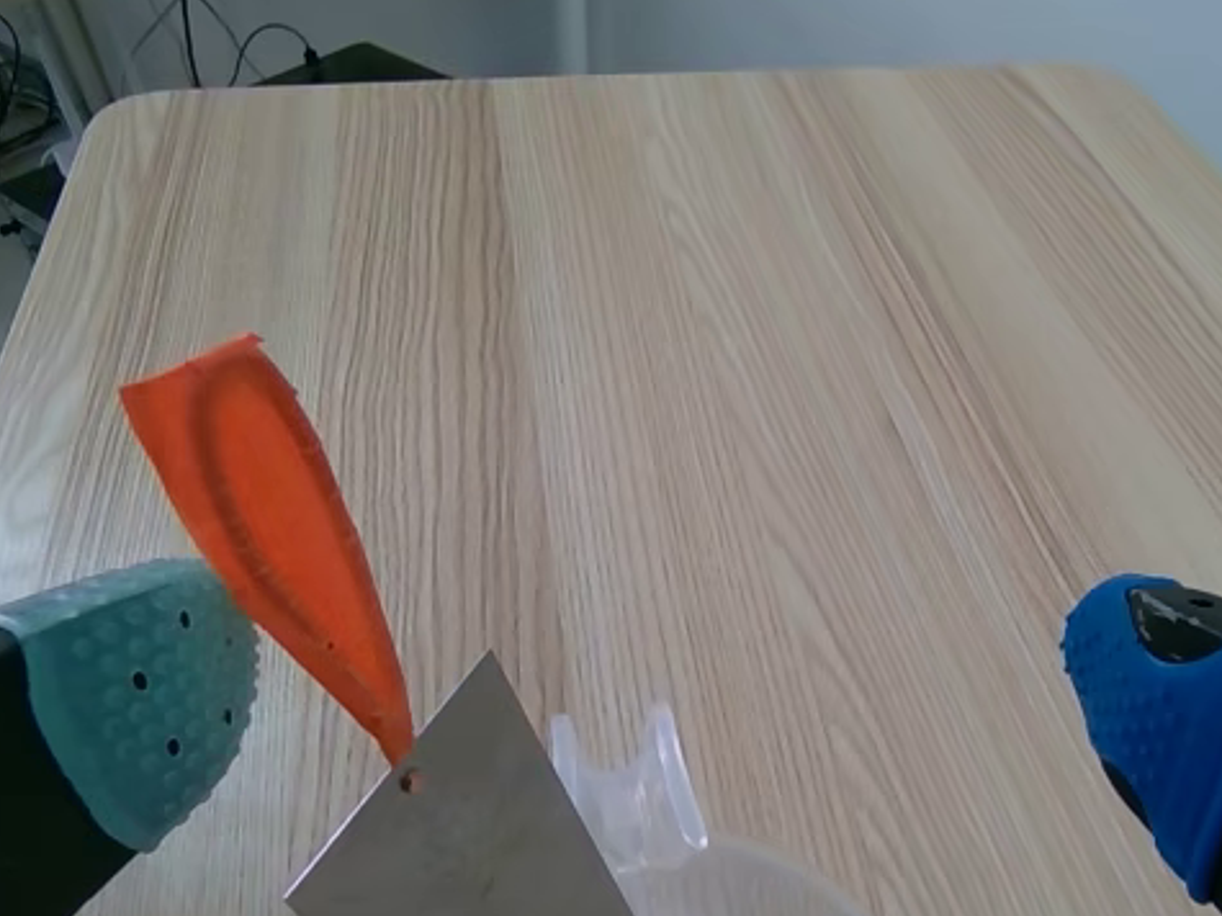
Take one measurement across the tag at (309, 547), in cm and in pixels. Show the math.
Actual span ~ 1.3 cm
Endpoints: (229, 591), (354, 524)
Span in the image = sqrt((354 - 229)**2 + (591 - 524)**2) = 142 px
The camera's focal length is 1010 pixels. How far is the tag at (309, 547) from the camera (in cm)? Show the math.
Depth = focal length * actual span / span in the image = 1010 * 1.3 / 142 = 9.2 cm
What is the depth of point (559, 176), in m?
0.512
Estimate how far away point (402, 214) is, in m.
0.482
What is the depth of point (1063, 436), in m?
0.406
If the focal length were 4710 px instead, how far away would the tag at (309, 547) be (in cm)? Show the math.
Depth = focal length * actual span / span in the image = 4710 * 1.3 / 142 = 43.1 cm
